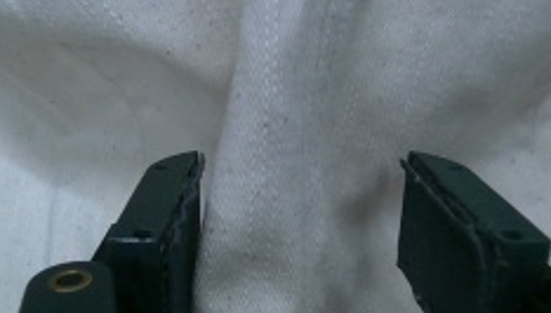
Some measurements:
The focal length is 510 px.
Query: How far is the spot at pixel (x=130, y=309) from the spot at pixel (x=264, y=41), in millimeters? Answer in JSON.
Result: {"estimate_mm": 44}
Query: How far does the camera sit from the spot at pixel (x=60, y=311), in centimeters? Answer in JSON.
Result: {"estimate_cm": 6.0}
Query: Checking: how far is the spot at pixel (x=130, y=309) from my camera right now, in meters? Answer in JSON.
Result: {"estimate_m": 0.071}
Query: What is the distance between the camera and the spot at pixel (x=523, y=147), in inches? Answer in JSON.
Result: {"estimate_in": 6.2}
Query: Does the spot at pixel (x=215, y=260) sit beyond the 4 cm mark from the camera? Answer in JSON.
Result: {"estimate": true}
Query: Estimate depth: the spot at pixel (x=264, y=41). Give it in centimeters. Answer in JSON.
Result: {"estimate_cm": 7.8}
